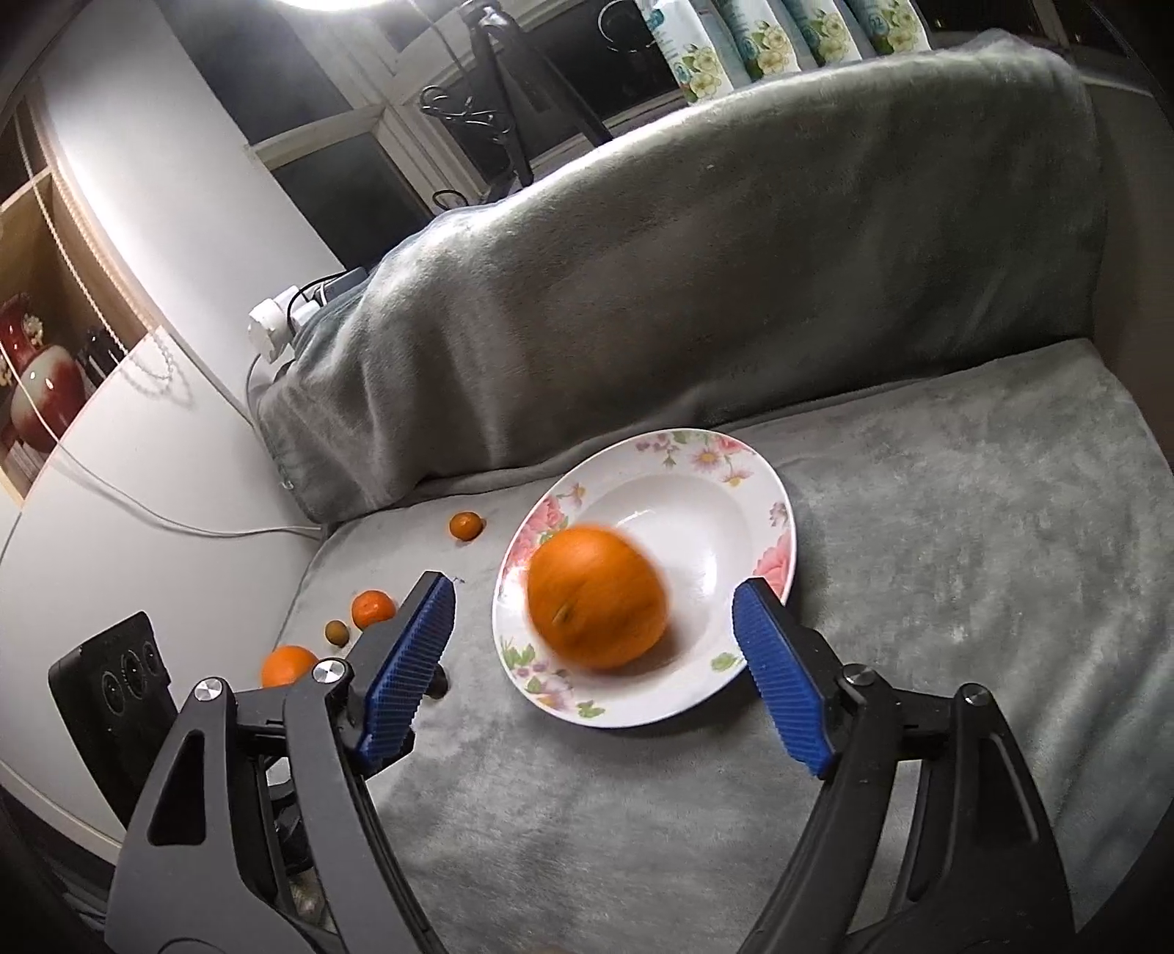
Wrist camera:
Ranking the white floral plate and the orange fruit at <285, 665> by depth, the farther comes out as the orange fruit.
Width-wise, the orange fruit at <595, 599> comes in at 0.061 meters.
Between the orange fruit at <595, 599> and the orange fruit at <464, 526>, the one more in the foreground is the orange fruit at <595, 599>.
